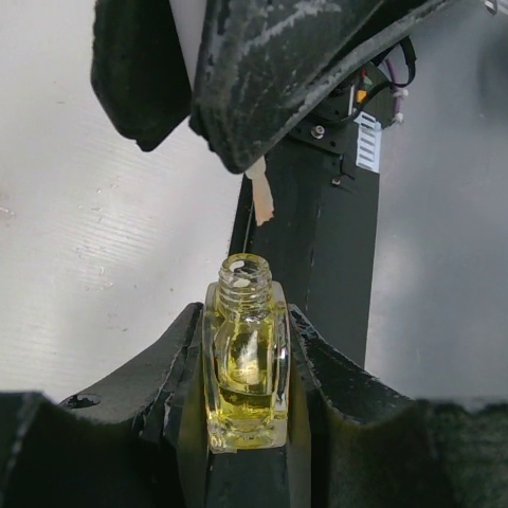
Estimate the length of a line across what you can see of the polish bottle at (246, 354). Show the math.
Real span ~ 4.9 cm
Opposite edges: (246, 254), (246, 449)
Span in the image = 449 - 254 = 195 px
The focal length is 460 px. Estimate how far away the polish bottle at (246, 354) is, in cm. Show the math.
Distance = focal length * real span / span in the image = 460 * 4.9 / 195 = 11.6 cm
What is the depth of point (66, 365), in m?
0.33
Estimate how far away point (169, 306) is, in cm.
37.4
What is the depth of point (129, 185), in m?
0.39
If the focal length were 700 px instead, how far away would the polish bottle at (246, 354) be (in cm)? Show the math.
Distance = focal length * real span / span in the image = 700 * 4.9 / 195 = 17.6 cm
